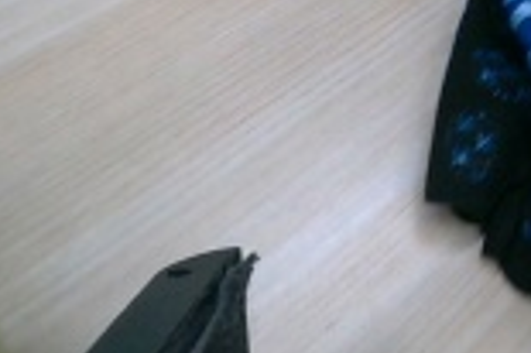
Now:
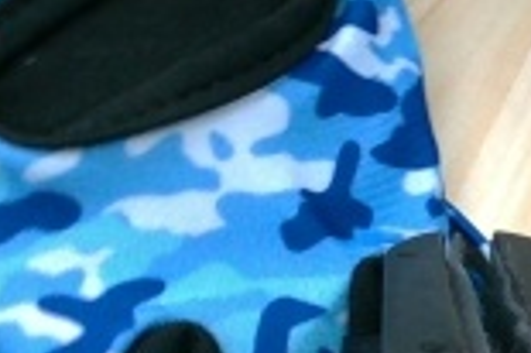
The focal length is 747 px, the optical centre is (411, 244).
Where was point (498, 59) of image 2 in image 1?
out of view
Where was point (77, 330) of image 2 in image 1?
out of view
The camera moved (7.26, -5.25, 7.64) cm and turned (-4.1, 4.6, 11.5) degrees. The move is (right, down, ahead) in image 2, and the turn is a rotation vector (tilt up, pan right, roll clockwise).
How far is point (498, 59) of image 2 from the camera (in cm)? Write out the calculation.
Match in image 1: out of view, so can't triangulate
Depth: about 14.9 cm
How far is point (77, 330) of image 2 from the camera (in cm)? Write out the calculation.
Match in image 1: out of view, so can't triangulate
Depth: about 8.8 cm
